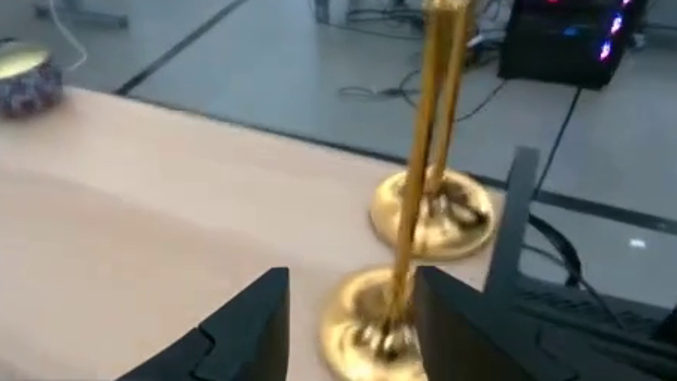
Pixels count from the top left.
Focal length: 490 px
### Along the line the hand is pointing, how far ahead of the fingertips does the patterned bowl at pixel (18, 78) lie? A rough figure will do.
10 inches.

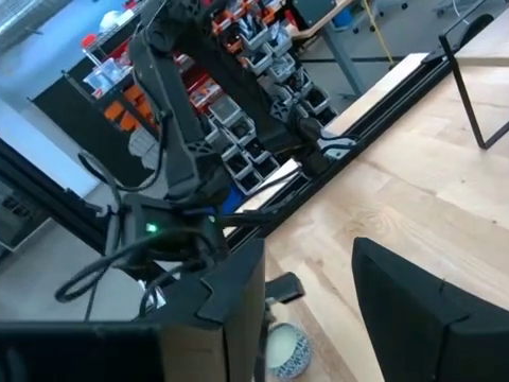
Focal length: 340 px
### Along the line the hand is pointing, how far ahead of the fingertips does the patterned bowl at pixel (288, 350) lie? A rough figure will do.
8 inches.

